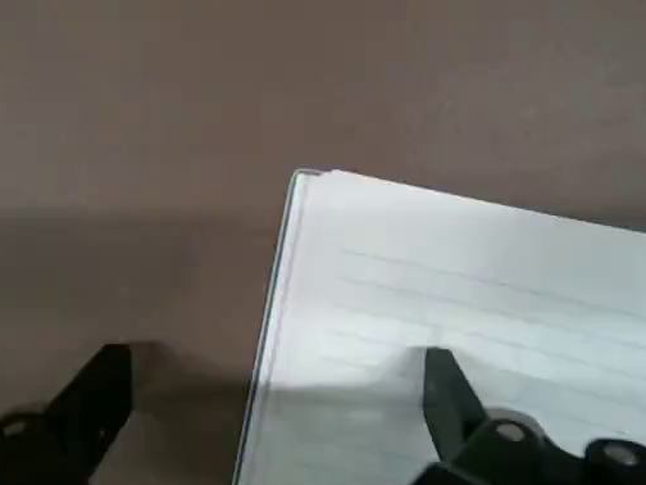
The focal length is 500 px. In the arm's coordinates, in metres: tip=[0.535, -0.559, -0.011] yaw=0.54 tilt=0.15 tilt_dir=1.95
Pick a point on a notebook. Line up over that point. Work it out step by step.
Notebook: pixel (573, 322)
Spot straight below the gripper: (279, 353)
Error right in the picture ≈ 0.084 m
Error up in the picture ≈ 0.013 m
Picture right, in the arm's axes = (cos(yaw), sin(yaw)) = (cos(0.54), sin(0.54)) = (0.858, 0.514)
Picture up, in the arm's axes = (-sin(yaw), cos(yaw)) = (-0.514, 0.858)
Move = error right · picture right + error up · picture up = 0.084 · (0.858, 0.514) + 0.013 · (-0.514, 0.858) = (0.065, 0.054) m
New position = tip + move = (0.535, -0.559) + (0.065, 0.054) = (0.600, -0.505) m
Length of the move = √(0.065² + 0.054²) = 0.085 m
Already lined up (within 0.02 m)? 0.085 ≥ 0.02, so no
